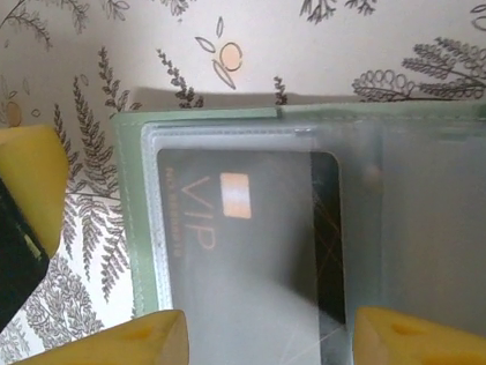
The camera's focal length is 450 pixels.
Distance from the jaw tips to the black credit card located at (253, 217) along the approach axis? In cm, please. Format: JSON Answer: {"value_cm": 3.2}
How far must the arm move sideways so the gripper is aligned with the black credit card? In cm, please. Format: JSON Positive means right. Answer: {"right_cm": -0.4}
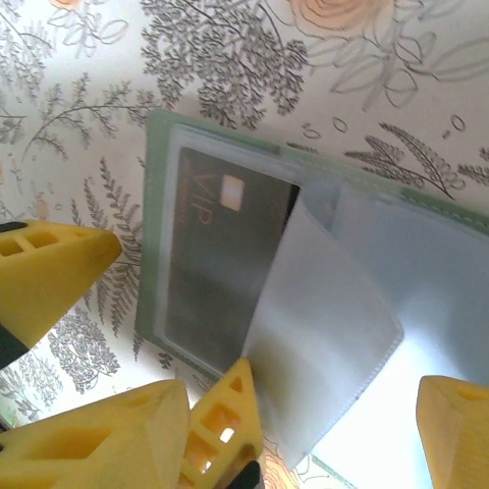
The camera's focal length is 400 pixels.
Distance from the jaw tips to the thin credit card located at (232, 209) along the approach axis? In cm, please. Format: JSON Answer: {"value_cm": 6.2}
How far must the arm move sideways so the gripper is aligned with the thin credit card located at (232, 209)? In cm, please. Format: JSON Positive means right. Answer: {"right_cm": -2.4}
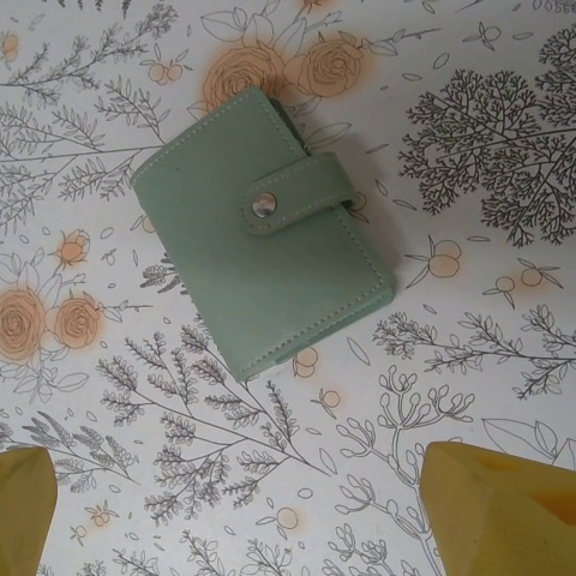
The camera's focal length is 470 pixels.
Distance from the jaw tips to the stitched strap located at (313, 185) along the approach axis? In cm, please. Format: JSON Answer: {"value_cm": 11.1}
How far must the arm move sideways so the gripper is aligned with the stitched strap located at (313, 185)? In cm, please. Format: JSON Use signs: + is right. Answer: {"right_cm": 3.1}
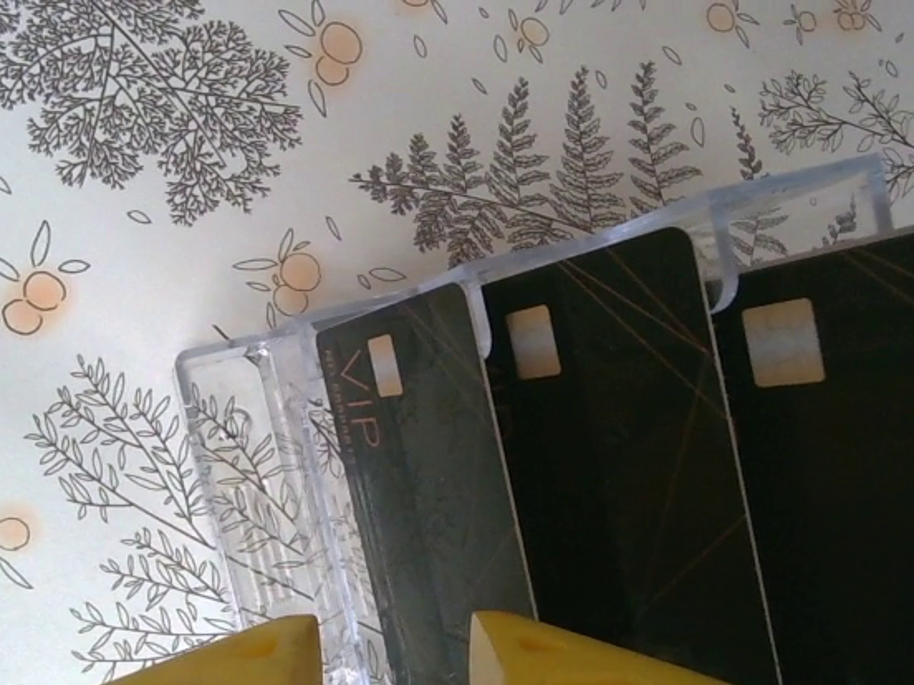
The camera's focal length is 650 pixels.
Distance from the jaw tips to the black credit card located at (817, 331) along the approach axis? In cm, please. Format: JSON Answer: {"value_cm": 0.6}
How far must the arm move sideways so the gripper is aligned with the black credit card located at (817, 331)? In cm, please. Format: JSON Use signs: + is right. Answer: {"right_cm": 5.3}
